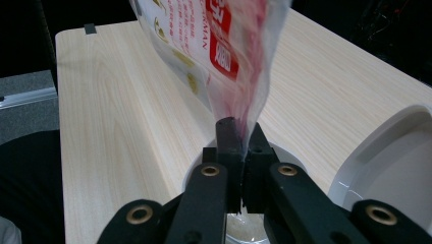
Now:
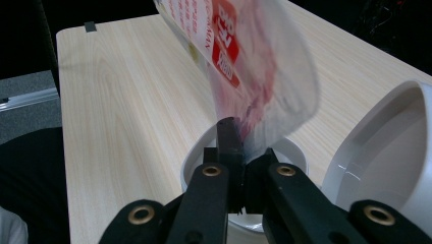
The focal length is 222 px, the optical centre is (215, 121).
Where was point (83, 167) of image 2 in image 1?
[80, 173]
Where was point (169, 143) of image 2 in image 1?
[168, 150]
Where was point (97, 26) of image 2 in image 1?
[97, 29]
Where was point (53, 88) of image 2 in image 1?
[50, 88]
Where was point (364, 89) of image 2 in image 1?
[363, 99]
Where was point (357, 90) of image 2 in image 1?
[356, 100]
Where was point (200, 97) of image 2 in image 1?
[200, 103]
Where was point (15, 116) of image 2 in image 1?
[11, 115]
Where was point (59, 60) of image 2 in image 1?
[58, 62]
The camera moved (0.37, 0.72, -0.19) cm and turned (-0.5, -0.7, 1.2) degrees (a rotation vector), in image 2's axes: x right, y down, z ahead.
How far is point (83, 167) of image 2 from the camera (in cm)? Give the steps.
In image 1: (80, 173)
Lens distortion: small
With the camera's turn undone = (80, 173) rotated by (0.5, 0.7, -1.2) degrees = (85, 173)
Parallax in y = 173 - 167 = 6 px, too small to triangulate
Depth ≈ 25.1 cm
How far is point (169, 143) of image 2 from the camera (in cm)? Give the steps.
In image 1: (168, 150)
Lens distortion: small
With the camera's turn undone = (168, 150) rotated by (0.5, 0.7, -1.2) degrees = (171, 149)
Parallax in y = 149 - 143 = 6 px, too small to triangulate
Depth ≈ 27.8 cm
